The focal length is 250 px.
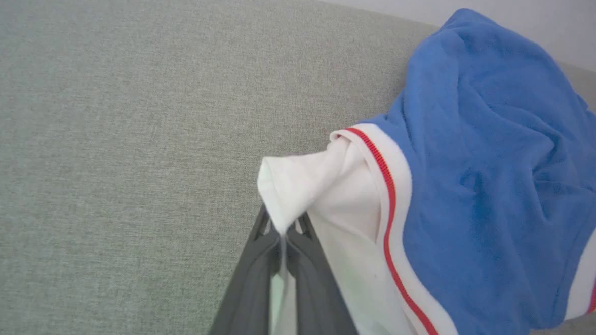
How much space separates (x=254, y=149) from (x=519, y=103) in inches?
8.66

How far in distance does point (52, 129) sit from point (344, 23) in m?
0.286

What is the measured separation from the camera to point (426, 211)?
0.156 m

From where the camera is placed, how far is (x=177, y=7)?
0.244 meters

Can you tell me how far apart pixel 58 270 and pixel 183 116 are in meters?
0.112

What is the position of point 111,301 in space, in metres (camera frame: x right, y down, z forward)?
(-0.094, 0.068, 0.122)

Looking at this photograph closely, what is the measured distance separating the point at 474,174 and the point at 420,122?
0.198 feet

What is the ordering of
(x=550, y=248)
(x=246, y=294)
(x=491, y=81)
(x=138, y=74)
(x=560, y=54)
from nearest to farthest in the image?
(x=246, y=294) → (x=550, y=248) → (x=138, y=74) → (x=491, y=81) → (x=560, y=54)

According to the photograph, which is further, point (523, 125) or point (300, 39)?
point (300, 39)

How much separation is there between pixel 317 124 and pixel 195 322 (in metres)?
0.144

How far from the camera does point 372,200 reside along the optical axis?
0.373 ft

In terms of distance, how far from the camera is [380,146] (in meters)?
0.118

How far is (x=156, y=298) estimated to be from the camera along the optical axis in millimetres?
125

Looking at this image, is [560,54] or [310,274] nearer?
[310,274]

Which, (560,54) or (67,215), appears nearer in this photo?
(67,215)

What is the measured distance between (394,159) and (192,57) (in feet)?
0.596

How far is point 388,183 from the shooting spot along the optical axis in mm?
115

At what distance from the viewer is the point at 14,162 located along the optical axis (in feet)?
0.472

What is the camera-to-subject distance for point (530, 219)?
0.152m

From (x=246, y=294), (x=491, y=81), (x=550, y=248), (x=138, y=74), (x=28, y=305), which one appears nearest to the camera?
(x=246, y=294)

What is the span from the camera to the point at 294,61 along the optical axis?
22.3cm

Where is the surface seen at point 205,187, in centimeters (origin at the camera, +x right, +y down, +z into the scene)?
(-5.6, 1.2, 15.2)

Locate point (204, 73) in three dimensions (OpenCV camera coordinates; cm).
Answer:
(-7.5, -7.6, 19.8)
